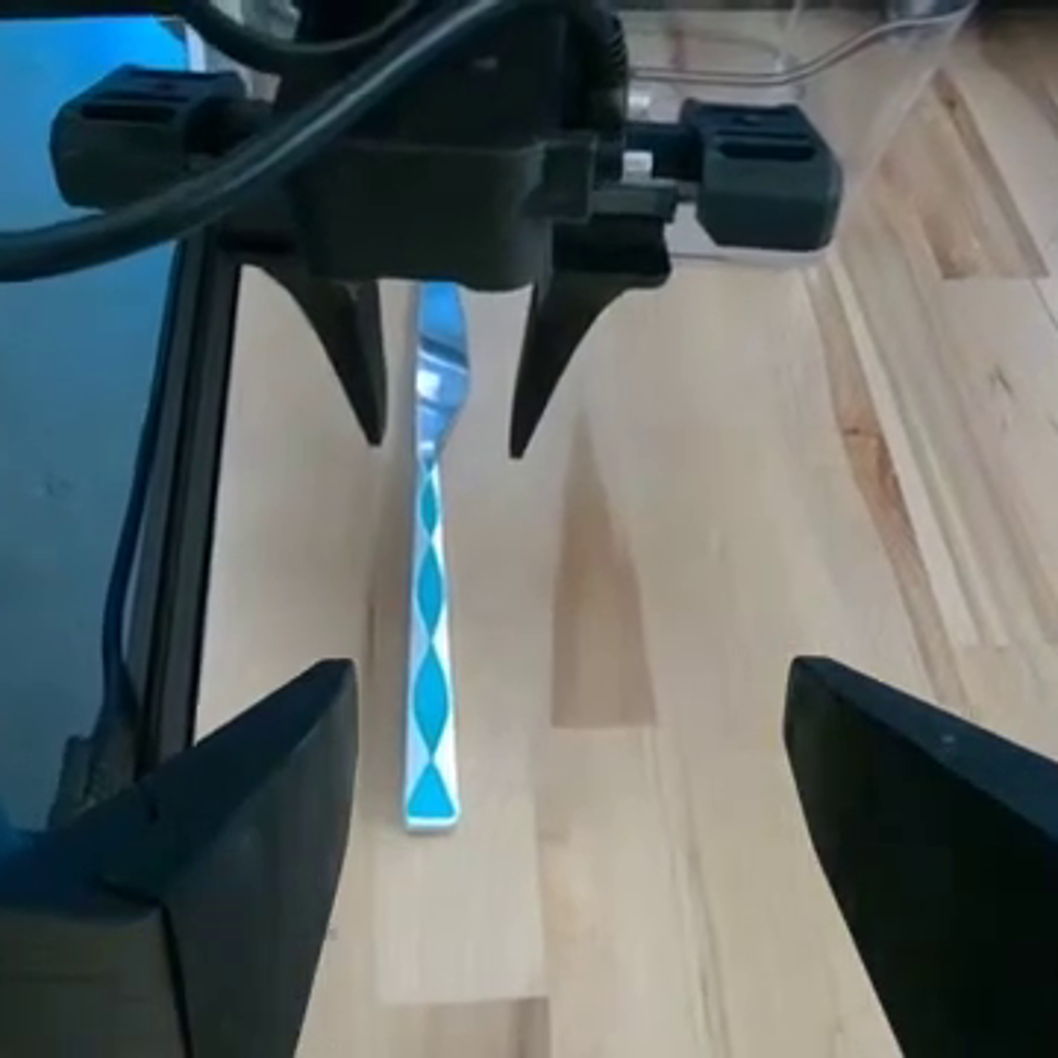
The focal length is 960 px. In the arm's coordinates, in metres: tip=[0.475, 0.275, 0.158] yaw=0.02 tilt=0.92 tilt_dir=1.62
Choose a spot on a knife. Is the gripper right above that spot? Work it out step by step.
Knife: pixel (427, 653)
Spot straight below the gripper: (561, 931)
Offset right in the image ~ -0.037 m
Offset up in the image ~ 0.074 m
Image right, in the arm's axes = (cos(yaw), sin(yaw)) = (cos(0.02), sin(0.02)) = (1.000, 0.020)
Image up, in the arm's axes = (-sin(yaw), cos(yaw)) = (-0.020, 1.000)
Move = offset right * image right + offset up * image up = -0.037 * (1.000, 0.020) + 0.074 * (-0.020, 1.000) = (-0.038, 0.073) m
Target = tip + move = (0.475, 0.275) + (-0.038, 0.073) = (0.437, 0.348) m
Distance to move = sqrt((-0.038)**2 + 0.073**2) = 0.082 m
Lined up (within 0.02 m)? 0.082 >= 0.02, so no
